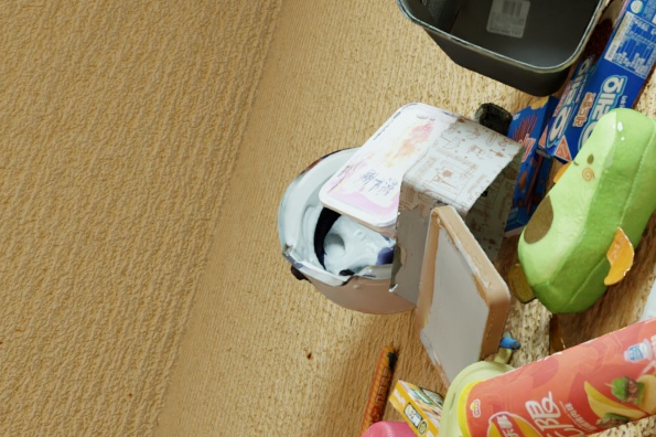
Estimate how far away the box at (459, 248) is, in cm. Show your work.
Opposite edges: (468, 119), (447, 382)
Physical size ≈ 26.2 cm
Size in pixels = √((468 − 447)² + (382 − 119)²) = 264 px
Focal length ≈ 1010 px
Distance = focal length × physical size ÷ size in pixels = 1010 × 26.2 ÷ 264 = 100.2 cm
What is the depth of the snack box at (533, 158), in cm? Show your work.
Opposite edges: (531, 104), (519, 232)
Physical size ≈ 14.6 cm
Size in pixels = √((531 − 519)² + (232 − 104)²) = 129 px
Distance = focal length × physical size ÷ size in pixels = 1010 × 14.6 ÷ 129 = 114.3 cm
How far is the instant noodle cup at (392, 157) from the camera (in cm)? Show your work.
Opposite edges: (419, 102), (354, 220)
Physical size ≈ 15.3 cm
Size in pixels = √((419 − 354)² + (220 − 102)²) = 135 px
Distance = focal length × physical size ÷ size in pixels = 1010 × 15.3 ÷ 135 = 114.5 cm
